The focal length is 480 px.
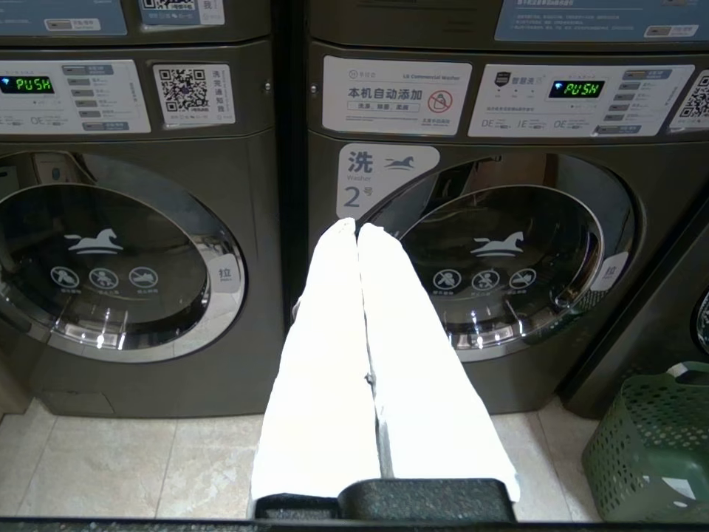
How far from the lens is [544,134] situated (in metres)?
0.733

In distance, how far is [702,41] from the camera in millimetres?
659

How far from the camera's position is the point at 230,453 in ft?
4.097

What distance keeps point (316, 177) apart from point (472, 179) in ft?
0.813

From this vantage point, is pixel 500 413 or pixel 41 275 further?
pixel 500 413

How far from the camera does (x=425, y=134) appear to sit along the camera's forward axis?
71.8 cm

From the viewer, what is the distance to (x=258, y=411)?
1.268m

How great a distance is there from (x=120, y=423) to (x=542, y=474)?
112.8 centimetres

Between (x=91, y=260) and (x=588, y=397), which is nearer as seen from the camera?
(x=91, y=260)

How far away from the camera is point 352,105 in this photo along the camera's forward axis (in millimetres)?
683

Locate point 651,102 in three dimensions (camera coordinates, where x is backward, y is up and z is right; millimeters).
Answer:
(-714, 228, 412)

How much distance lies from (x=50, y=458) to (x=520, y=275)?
1.229 m

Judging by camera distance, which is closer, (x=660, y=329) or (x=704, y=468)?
(x=660, y=329)

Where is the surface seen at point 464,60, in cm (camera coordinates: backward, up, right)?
(-64.3, 26.5, 14.0)

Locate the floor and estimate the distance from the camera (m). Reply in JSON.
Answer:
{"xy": [134, 458], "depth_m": 1.209}

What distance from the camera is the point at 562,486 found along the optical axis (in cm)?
126.6

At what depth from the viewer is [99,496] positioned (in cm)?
113.0

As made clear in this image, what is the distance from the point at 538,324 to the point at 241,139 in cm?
74.5
